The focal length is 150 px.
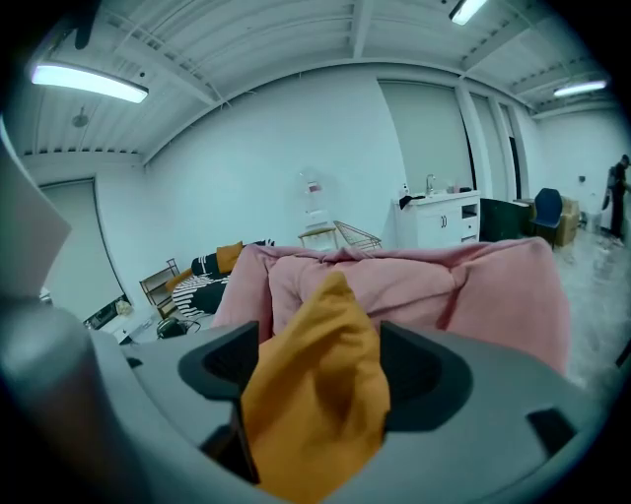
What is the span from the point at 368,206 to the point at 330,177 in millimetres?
560

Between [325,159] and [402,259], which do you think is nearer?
[402,259]

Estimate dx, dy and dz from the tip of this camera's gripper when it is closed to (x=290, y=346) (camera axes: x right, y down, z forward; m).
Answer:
(-0.016, 0.036, 0.013)

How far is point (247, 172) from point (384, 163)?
1.67m

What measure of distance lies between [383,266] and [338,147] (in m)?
1.78

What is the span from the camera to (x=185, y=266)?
2.13 meters

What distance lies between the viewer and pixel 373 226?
5.759 feet

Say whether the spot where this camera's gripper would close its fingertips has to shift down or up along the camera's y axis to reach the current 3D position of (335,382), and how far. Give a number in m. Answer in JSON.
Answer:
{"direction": "down", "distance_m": 0.062}

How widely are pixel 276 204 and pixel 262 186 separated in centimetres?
28.6

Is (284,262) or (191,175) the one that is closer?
(284,262)

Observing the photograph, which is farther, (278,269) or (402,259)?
(278,269)

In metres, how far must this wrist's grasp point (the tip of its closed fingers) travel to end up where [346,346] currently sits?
0.05

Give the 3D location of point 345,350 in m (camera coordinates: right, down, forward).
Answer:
(0.026, 0.090, 0.114)

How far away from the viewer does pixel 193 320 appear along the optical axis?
1.46 meters

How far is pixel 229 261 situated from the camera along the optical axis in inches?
71.42

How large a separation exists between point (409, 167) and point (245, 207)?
86.13 inches

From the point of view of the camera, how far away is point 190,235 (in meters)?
1.94

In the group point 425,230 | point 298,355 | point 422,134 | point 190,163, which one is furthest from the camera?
point 190,163

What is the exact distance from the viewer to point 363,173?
158.0cm

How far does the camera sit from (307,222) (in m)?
1.58

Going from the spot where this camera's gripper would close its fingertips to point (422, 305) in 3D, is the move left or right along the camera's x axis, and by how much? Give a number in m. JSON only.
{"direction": "right", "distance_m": 0.141}

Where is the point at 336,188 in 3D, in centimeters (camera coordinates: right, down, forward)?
(24.8, -70.5, 165.2)

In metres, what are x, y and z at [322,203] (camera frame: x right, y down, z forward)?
(0.082, -0.504, 1.597)

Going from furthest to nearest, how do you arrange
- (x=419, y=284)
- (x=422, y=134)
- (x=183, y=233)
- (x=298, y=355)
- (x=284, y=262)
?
(x=183, y=233) → (x=422, y=134) → (x=284, y=262) → (x=419, y=284) → (x=298, y=355)

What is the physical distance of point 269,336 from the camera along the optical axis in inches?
13.72

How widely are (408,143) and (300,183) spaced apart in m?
1.53

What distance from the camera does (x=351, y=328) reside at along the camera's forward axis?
126 mm
